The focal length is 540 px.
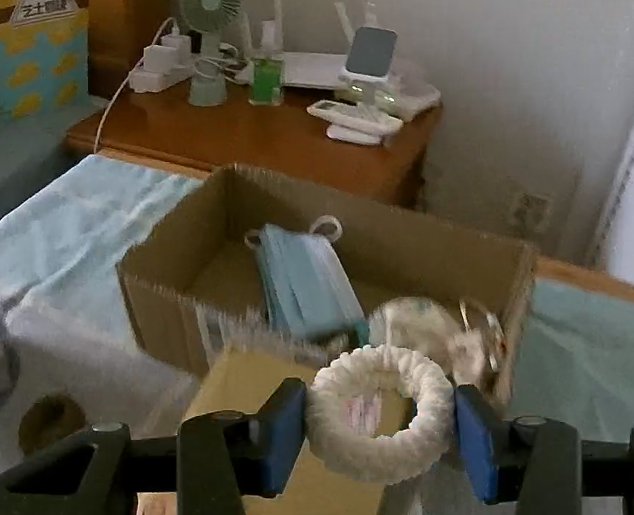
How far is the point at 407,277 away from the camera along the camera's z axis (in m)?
0.380

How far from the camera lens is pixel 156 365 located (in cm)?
33.6

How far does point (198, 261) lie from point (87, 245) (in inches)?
4.63

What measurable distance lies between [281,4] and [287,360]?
0.846 meters

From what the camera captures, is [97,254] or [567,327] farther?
[97,254]

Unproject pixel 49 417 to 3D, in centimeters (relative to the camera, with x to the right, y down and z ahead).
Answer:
(-15.7, 9.1, 28.4)

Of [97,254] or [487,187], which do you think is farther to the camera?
[487,187]

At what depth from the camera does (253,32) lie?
0.982 meters

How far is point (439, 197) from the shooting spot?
3.416 ft

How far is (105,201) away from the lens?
0.486 meters

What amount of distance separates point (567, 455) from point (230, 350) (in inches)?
8.26

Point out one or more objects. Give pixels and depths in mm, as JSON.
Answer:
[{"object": "cream fluffy scrunchie", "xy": [378, 411], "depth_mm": 241}, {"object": "open cardboard box", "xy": [178, 247], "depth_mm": 358}, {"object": "wooden nightstand", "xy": [268, 129], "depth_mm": 761}, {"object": "gold box", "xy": [311, 491], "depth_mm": 207}]

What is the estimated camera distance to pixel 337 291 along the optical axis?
13.90 inches

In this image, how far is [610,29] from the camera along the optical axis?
750mm

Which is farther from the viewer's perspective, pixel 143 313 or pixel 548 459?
pixel 143 313

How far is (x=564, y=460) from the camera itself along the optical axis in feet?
0.250

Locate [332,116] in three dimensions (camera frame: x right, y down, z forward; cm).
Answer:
(1.9, -19.7, 75.5)

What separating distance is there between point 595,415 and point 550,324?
0.282ft
